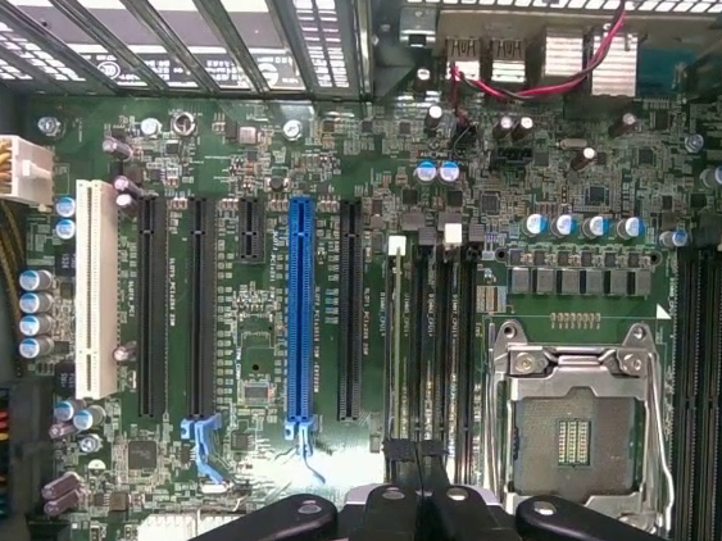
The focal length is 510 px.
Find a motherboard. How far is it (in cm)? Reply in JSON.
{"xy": [294, 285], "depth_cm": 20.7}
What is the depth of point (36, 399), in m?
0.198
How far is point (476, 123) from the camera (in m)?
0.196
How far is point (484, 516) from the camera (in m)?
0.098
